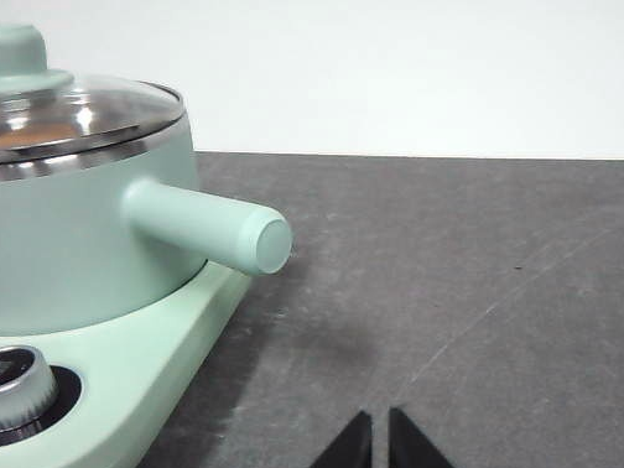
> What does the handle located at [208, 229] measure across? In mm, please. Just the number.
29
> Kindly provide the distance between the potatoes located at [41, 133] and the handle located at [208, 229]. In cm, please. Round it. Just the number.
9
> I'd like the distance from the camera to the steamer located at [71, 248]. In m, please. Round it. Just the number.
0.27
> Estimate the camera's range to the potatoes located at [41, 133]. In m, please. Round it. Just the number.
0.25
